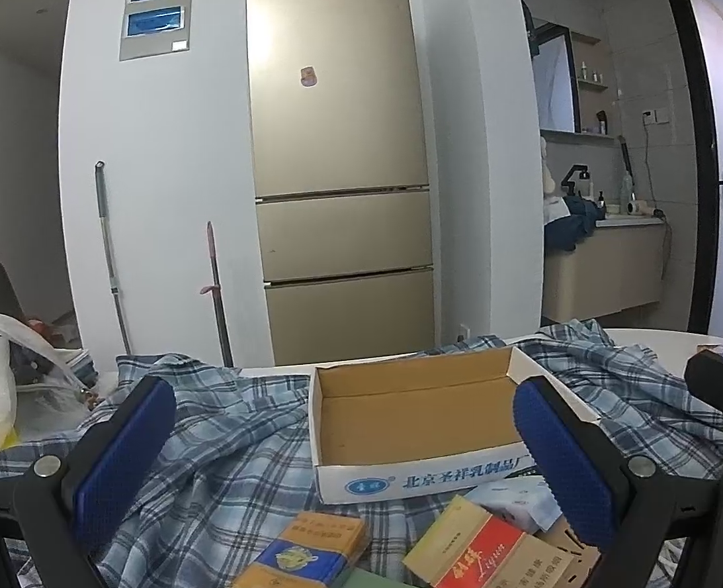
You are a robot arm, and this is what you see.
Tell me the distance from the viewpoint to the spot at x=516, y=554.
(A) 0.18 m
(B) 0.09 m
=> A
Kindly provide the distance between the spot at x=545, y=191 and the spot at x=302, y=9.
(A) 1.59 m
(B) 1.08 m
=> B
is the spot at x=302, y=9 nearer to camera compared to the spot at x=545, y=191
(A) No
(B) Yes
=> B
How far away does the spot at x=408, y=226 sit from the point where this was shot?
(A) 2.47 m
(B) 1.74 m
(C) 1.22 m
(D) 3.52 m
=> C
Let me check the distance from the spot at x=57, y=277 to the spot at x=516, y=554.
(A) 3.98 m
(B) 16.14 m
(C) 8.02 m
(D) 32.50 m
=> A
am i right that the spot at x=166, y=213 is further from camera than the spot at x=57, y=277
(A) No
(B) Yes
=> A
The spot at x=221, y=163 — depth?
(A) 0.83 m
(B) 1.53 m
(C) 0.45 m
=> B
